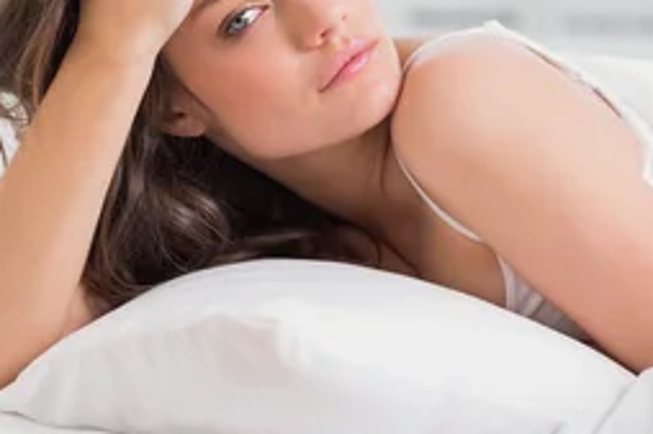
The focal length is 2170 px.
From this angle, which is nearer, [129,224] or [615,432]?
[615,432]

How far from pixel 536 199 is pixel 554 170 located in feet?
0.09

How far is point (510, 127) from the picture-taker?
1.81 metres

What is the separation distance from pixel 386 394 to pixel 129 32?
39 cm

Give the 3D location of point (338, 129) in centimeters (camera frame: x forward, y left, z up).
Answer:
(188, -1, 8)

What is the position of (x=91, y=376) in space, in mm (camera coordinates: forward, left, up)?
(1738, 189, -128)

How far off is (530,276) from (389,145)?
0.88 ft

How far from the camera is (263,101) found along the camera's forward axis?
6.14ft

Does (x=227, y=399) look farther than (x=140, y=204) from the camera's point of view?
No

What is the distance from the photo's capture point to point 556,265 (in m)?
1.79

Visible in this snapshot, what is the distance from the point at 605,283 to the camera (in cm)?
178

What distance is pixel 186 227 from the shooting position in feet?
6.70

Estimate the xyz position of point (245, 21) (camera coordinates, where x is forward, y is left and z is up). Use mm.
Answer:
(1852, 69, 167)

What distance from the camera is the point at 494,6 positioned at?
4.82 metres

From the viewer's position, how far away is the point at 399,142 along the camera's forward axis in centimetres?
186

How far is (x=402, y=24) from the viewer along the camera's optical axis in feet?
15.9

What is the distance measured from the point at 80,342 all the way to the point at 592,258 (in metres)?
0.42

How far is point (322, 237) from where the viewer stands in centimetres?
214

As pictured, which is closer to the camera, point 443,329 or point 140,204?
point 443,329

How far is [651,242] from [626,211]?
3 centimetres

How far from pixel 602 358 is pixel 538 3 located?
3.09 meters
